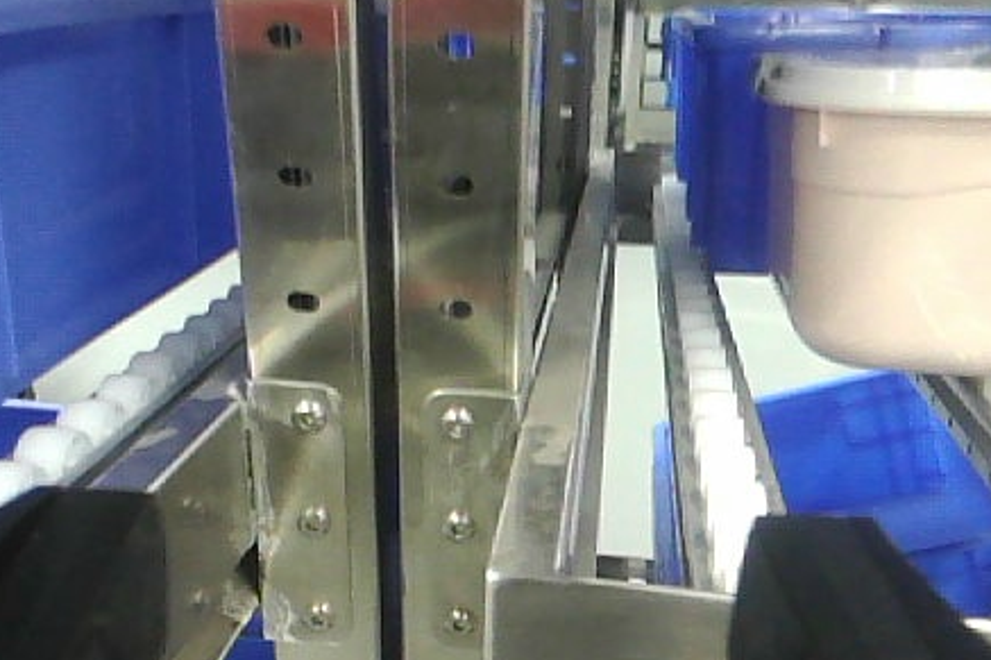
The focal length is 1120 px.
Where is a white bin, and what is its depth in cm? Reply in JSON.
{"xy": [978, 205], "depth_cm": 52.9}
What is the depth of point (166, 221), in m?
0.62
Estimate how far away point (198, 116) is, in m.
0.64
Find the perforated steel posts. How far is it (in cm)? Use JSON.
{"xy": [422, 273], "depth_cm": 40.1}
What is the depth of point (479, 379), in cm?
41.5
